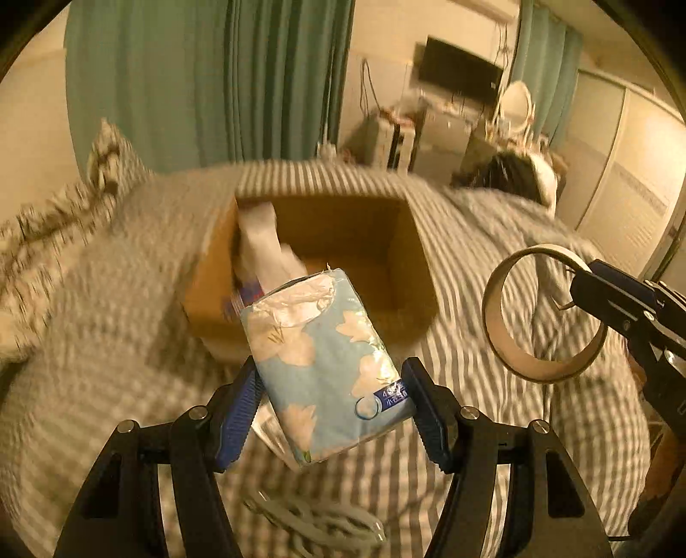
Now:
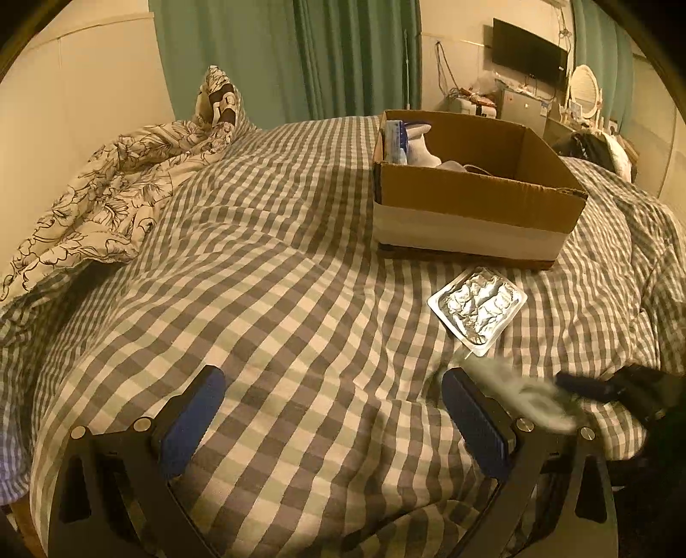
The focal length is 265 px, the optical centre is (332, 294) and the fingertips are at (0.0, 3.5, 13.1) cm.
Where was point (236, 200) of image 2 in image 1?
[104, 305]
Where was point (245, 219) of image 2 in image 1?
[110, 330]
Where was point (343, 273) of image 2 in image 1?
[181, 394]
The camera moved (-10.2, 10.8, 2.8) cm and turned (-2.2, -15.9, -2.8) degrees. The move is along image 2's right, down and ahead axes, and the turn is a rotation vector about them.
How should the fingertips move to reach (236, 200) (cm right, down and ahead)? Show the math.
Same point in image 1: (104, 305)
Lens distortion: too large to triangulate
Depth ~ 29.5 cm
Right of the camera ~ -11.8 cm
Down from the camera ~ -11.4 cm
Offset = (right, down, depth) - fingertips = (-11.8, -11.4, 29.5) - (0.0, 3.5, 13.1) = (-11.8, -14.9, 16.4) cm
Between the fingers? no
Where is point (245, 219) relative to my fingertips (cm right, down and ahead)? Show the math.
Same point in image 1: (110, 330)
Lens distortion: too large to triangulate
Depth ~ 27.0 cm
Right of the camera ~ -9.5 cm
Down from the camera ~ -8.1 cm
Offset = (right, down, depth) - fingertips = (-9.5, -8.1, 27.0) - (0.0, 3.5, 13.1) = (-9.5, -11.6, 13.9) cm
Between the fingers? no
